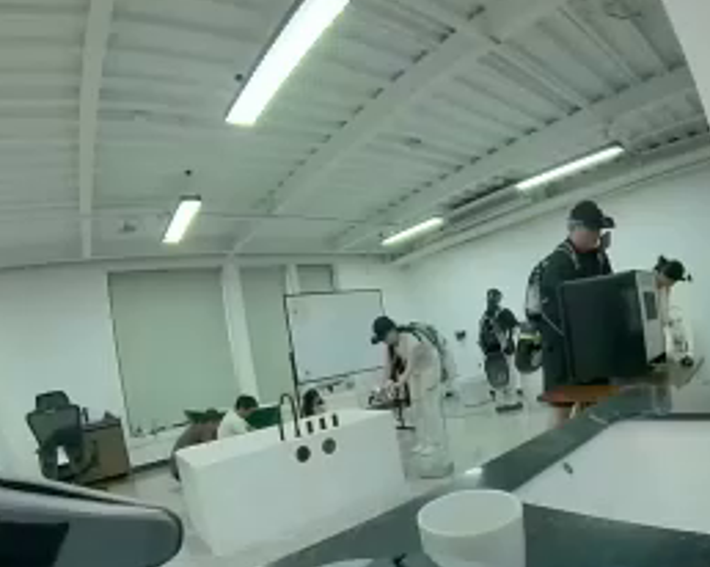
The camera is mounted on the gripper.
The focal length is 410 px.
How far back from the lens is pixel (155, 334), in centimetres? About 493.1 centimetres from the camera.
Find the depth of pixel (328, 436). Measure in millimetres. Its depth is about 2712 millimetres.
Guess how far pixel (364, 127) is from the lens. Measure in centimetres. I'd say 338.3 centimetres.
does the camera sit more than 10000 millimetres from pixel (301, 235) No.
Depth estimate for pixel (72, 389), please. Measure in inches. About 177.8 inches.
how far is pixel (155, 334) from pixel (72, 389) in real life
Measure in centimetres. I get 121.4 centimetres.
